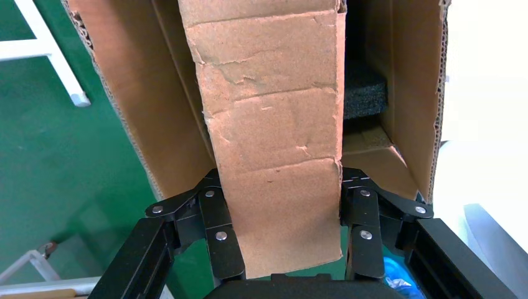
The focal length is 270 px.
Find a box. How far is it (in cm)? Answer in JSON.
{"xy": [132, 30], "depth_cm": 28.3}
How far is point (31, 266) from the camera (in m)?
1.499
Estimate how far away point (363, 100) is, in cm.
37.3
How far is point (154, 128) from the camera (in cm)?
29.6
